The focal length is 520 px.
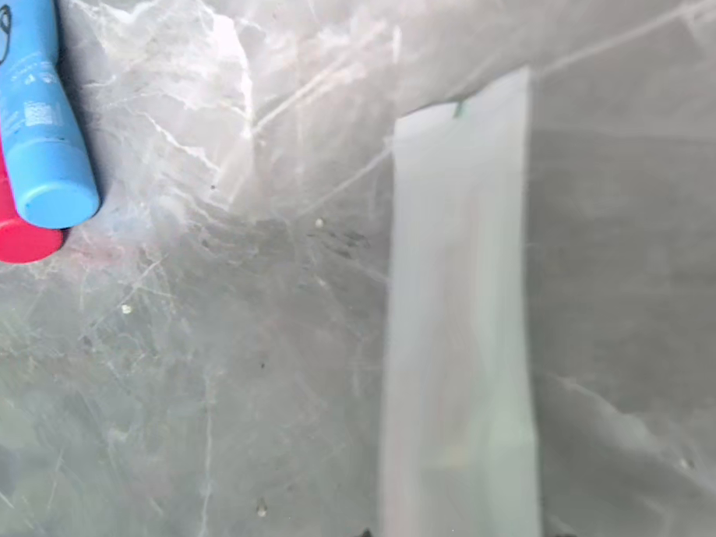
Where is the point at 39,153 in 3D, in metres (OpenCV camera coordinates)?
(-0.126, -0.044, 0.250)

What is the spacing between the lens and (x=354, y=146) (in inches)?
7.03

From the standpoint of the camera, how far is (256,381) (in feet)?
0.652

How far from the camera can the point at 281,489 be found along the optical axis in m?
0.188

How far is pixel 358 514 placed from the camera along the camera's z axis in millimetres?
169

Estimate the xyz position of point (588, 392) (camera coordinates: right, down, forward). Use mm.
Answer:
(60, 30, 126)

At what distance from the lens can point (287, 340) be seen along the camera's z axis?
0.626ft

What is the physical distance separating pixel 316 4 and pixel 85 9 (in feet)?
0.481

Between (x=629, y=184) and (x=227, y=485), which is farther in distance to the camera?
(x=227, y=485)

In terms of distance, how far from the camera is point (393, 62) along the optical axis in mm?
171

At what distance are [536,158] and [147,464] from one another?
18.9cm

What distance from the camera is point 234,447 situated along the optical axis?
20.3cm

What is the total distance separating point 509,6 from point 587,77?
0.033 meters

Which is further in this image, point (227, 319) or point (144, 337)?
point (144, 337)

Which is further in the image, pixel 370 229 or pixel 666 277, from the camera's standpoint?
pixel 370 229

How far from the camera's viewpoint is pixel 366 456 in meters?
0.168

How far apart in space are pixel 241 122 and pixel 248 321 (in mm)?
70

